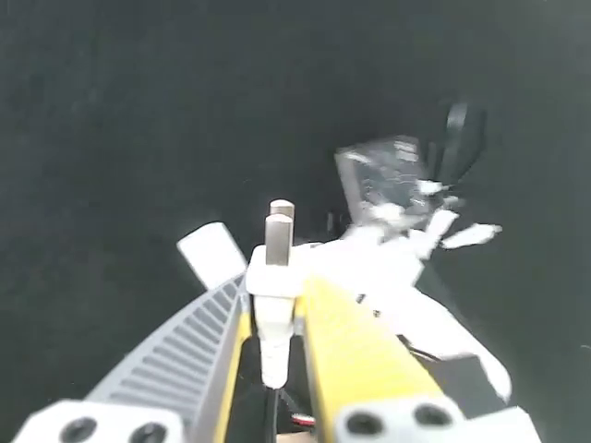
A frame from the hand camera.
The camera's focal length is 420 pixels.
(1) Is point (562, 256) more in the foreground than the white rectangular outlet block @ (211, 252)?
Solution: No.
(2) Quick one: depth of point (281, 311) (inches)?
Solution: 4.6 inches.
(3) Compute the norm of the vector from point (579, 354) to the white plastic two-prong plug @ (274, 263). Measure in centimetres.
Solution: 54.9 centimetres.
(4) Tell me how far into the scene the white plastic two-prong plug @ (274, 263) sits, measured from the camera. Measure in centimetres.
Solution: 11.5 centimetres.
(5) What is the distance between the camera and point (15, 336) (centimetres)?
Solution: 27.1 centimetres.
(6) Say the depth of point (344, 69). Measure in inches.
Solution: 15.1 inches.
